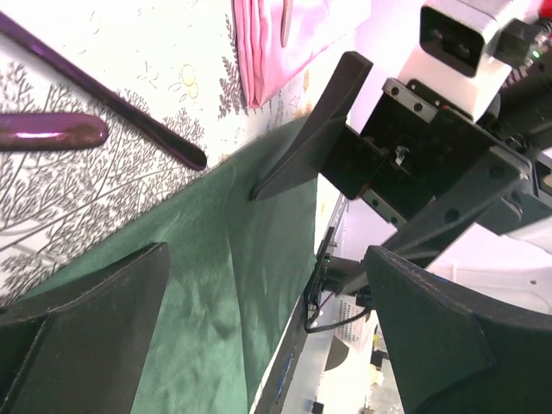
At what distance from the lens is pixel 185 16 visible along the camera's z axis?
14.6 centimetres

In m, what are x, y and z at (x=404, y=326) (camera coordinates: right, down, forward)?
(0.043, 0.037, 0.107)

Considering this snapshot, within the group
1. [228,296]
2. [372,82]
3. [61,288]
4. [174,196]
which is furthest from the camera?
[372,82]

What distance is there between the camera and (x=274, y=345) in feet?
1.203

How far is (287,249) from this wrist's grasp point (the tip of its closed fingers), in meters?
0.217

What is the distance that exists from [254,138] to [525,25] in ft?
0.526

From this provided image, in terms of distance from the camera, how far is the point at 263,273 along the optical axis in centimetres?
29.7

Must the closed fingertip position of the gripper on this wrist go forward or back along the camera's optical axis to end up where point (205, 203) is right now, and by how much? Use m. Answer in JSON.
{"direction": "forward", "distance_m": 0.035}

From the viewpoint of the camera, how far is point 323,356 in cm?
90.2

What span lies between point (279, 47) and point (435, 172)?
5.56 inches

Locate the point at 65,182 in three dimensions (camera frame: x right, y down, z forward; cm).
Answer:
(-6.3, -0.9, 10.3)

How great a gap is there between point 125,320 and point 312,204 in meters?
0.358

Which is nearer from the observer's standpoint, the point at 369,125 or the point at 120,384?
the point at 120,384

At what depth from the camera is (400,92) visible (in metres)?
0.227

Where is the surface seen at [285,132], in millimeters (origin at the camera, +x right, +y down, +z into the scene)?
(15, -67, 294)

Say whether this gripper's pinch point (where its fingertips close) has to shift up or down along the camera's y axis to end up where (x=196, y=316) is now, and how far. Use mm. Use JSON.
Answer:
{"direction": "down", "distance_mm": 43}

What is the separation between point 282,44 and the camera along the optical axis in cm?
25.2

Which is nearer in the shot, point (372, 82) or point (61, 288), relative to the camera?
point (61, 288)

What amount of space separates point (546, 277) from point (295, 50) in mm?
430

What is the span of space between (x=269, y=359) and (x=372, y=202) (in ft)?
0.661

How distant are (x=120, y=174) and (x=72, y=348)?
2.57 inches

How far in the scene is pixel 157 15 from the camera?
13.0cm

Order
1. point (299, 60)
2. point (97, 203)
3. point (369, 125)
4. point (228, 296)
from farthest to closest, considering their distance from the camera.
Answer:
1. point (299, 60)
2. point (369, 125)
3. point (228, 296)
4. point (97, 203)

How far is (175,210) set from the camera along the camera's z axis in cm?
15.9

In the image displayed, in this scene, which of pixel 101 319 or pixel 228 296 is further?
pixel 228 296

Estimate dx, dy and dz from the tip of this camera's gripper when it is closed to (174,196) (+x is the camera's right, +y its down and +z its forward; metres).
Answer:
(-0.043, -0.024, 0.008)

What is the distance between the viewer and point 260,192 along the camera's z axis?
241 millimetres
